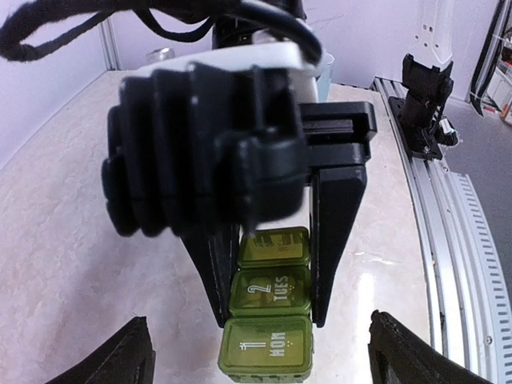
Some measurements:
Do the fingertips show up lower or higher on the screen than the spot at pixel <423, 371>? Higher
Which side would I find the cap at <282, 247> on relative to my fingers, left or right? Right
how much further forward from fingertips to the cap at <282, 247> 2.2 in
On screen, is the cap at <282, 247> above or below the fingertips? Above
